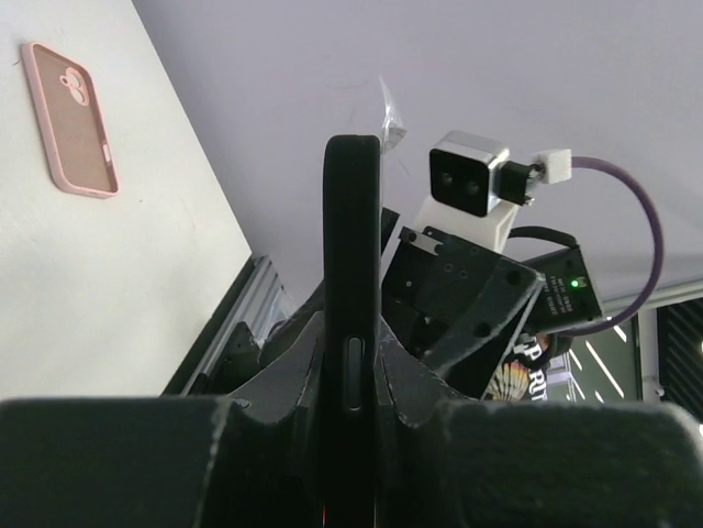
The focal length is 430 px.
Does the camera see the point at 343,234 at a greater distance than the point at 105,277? No
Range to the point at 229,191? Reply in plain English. Along the camera's viewing axis, the point at 229,191 is 79.0 centimetres out.
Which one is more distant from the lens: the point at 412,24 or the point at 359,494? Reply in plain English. From the camera's viewpoint, the farther of the point at 412,24 and the point at 359,494 is the point at 412,24.
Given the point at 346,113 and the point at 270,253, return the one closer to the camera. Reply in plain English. In this photo, of the point at 346,113 and the point at 270,253, the one closer to the camera is the point at 346,113.
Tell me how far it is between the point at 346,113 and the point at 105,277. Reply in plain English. The Euclidean distance from the point at 346,113 to the point at 105,277 measures 45.4 centimetres.
